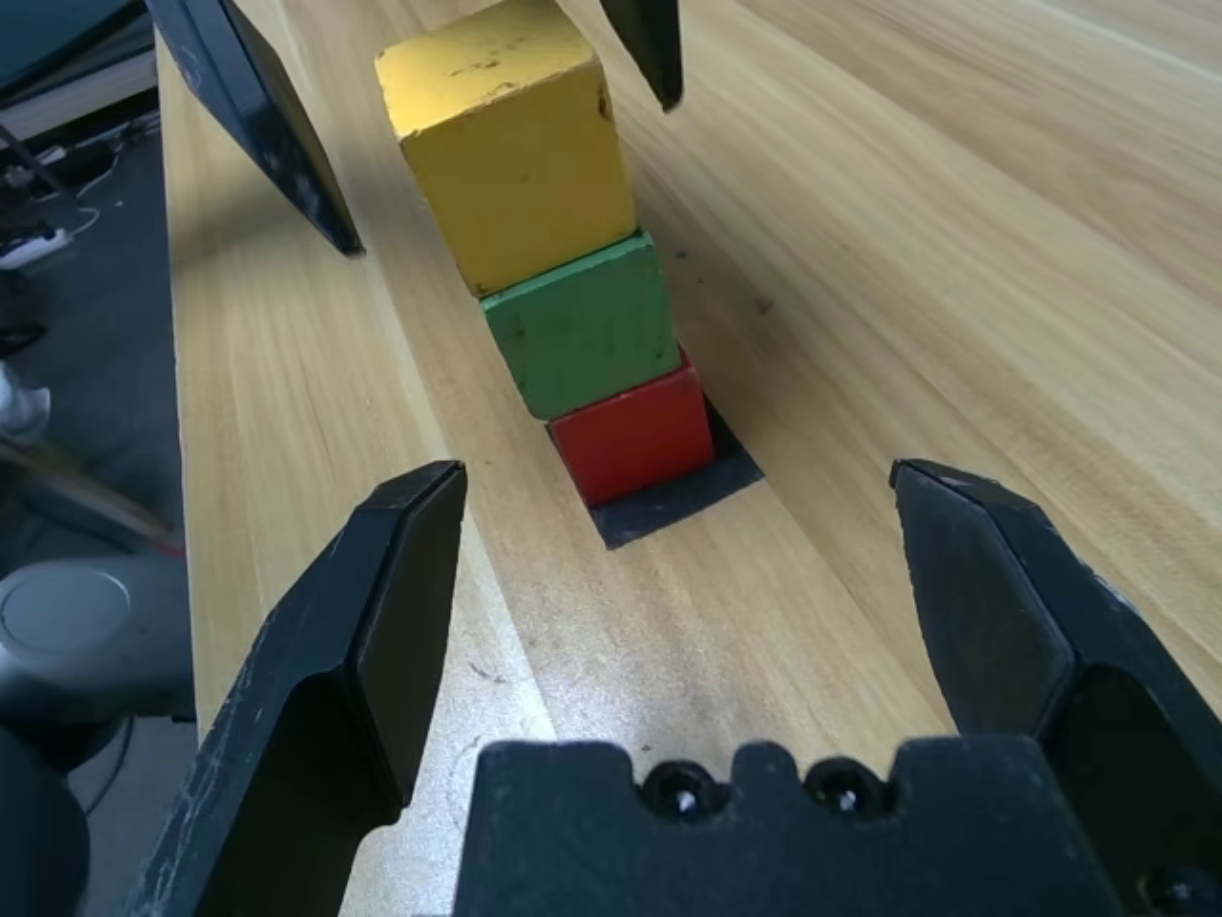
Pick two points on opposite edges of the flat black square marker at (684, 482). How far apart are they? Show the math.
Physical span ≈ 5.0 cm
Edge pixels: (604, 543), (740, 441)
Apparent span = √((740 − 604)² + (543 − 441)²) = 170 px
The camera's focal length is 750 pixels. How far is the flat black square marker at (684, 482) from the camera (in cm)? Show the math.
Depth = focal length × physical span ÷ apparent span = 750 × 5.0 ÷ 170 = 22.1 cm
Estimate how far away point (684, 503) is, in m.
0.212
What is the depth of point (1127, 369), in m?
0.204
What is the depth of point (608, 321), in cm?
17.3
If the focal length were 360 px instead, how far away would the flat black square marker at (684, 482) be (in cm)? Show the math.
Depth = focal length × physical span ÷ apparent span = 360 × 5.0 ÷ 170 = 10.6 cm
